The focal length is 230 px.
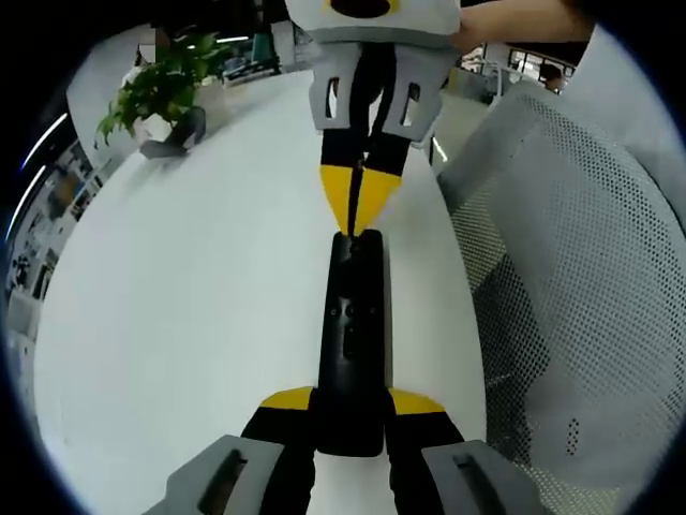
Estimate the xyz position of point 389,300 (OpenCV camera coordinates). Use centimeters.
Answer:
(2.4, 1.7, 15.6)

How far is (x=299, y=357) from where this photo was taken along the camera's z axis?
0.450 feet

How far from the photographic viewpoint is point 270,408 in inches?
3.07

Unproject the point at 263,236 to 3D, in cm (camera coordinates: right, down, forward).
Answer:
(-8.2, -3.6, 19.0)

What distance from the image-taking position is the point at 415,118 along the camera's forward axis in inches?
3.87

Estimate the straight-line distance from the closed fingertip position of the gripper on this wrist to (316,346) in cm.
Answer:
2.8

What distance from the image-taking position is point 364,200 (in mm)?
129

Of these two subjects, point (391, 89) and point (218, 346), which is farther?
point (218, 346)

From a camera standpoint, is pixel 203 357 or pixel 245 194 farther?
pixel 245 194

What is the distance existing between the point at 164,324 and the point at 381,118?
23.0cm

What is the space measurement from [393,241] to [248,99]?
0.78m

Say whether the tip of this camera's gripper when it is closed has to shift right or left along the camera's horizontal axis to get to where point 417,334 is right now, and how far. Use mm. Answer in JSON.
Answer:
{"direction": "right", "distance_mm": 44}

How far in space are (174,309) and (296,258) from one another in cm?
12.5

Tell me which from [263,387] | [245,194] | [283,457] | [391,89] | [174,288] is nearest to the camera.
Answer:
[283,457]

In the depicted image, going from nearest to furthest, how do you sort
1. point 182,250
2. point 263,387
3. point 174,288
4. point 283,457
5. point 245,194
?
point 283,457 → point 263,387 → point 174,288 → point 182,250 → point 245,194

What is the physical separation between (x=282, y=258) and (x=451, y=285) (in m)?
0.13

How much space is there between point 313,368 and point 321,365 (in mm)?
19

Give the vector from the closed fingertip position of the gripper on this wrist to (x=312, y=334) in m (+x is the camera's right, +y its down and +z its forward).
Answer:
(-0.025, -0.012, 0.021)

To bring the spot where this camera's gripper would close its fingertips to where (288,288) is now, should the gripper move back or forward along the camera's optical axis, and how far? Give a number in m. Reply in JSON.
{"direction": "forward", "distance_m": 0.039}

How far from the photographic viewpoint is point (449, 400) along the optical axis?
11.9 cm

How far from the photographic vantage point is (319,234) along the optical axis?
0.19 metres

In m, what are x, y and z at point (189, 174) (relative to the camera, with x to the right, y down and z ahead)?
(-0.274, -0.169, 0.273)

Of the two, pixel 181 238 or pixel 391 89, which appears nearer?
pixel 391 89

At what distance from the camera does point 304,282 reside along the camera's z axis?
165 millimetres

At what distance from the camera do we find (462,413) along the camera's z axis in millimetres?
114

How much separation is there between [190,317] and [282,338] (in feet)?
0.29

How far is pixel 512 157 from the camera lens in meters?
0.15
